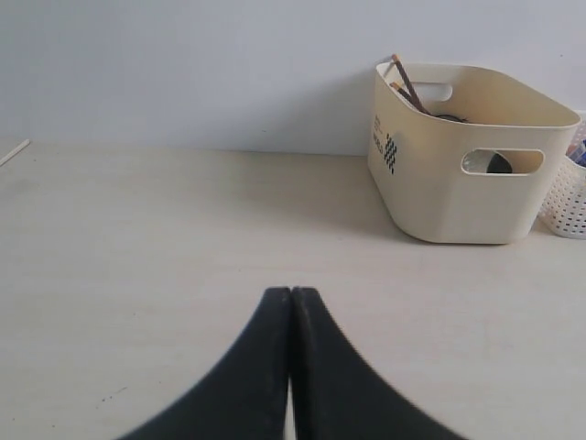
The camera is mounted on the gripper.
[request] What's the camera depth reading for the spot at column 364, row 38?
[A] 2397 millimeters
[B] 601 millimeters
[C] 953 millimeters
[D] 1511 millimeters
[reply] B
[request] Let me know the depth of the spot at column 103, row 77.
[A] 629 millimeters
[B] 374 millimeters
[C] 222 millimeters
[D] 132 millimeters
[reply] A
[request] Give the depth of the spot at column 33, row 212 relative to the camera.
[A] 168 millimeters
[B] 516 millimeters
[C] 295 millimeters
[D] 96 millimeters
[reply] B
